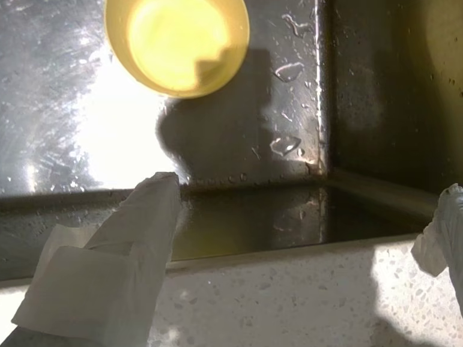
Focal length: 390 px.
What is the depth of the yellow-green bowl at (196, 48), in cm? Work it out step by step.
Real size ≈ 12.5 cm
Opposite edges: (111, 48), (247, 48)
Apparent size = 247 - 111 = 136 px
Distance = focal length · real size / apparent size = 390 · 12.5 / 136 = 35.8 cm
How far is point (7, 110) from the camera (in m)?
0.352
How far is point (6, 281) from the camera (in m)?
0.176
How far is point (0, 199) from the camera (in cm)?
35.7
